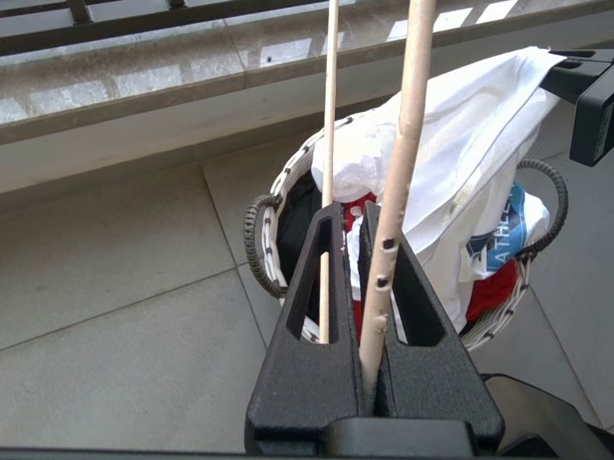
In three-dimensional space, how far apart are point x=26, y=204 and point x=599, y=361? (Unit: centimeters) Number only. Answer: 125.3
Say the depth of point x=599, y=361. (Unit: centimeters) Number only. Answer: 95.2
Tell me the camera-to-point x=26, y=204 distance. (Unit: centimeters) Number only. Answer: 81.6
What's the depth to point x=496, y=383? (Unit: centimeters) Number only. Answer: 63.1
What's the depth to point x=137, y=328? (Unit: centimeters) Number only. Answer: 80.2
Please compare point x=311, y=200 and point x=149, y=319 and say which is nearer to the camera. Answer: point x=311, y=200
